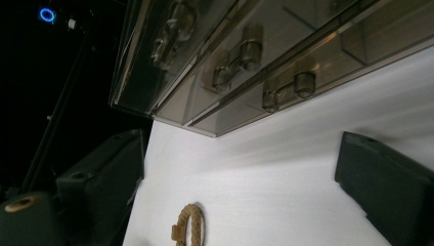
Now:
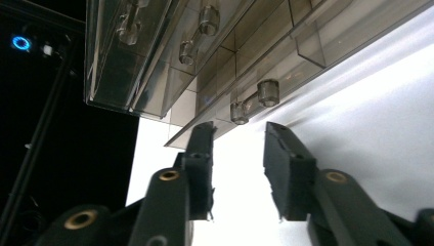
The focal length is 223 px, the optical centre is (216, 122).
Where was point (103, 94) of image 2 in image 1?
[128, 100]
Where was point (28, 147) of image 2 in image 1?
[49, 118]
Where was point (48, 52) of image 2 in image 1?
[72, 26]
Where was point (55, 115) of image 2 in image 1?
[75, 89]
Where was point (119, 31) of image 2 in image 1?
[153, 57]
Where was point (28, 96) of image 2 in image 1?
[51, 69]
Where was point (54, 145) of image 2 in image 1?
[73, 118]
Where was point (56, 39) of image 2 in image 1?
[80, 13]
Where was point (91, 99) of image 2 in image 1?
[115, 103]
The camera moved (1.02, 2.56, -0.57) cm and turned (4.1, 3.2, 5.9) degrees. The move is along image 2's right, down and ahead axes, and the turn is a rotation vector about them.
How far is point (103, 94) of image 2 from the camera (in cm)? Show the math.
Same point in image 1: (128, 100)
Lens distortion: small
Corrected for the turn = (128, 100) rotated by (-4.1, -3.2, -5.9) degrees = (113, 126)
Disparity in y = 126 - 94 = 32 px
Pixels from centre = 126 - 122 = 4 px
Depth = (focal length · move down - pixels from centre · move ahead) / disparity = (223 · 2.56 - 4 · (-0.57)) / 32 = (570.88 - (-2.28)) / 32 = 573.16 / 32 = 17.9 cm
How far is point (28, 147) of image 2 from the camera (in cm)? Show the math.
Same point in image 1: (49, 118)
Lens distortion: small
Corrected for the turn = (49, 118) rotated by (-4.1, -3.2, -5.9) degrees = (29, 153)
Disparity in y = 153 - 147 = 6 px, too small to triangulate
Estimated depth ≈ 93.0 cm
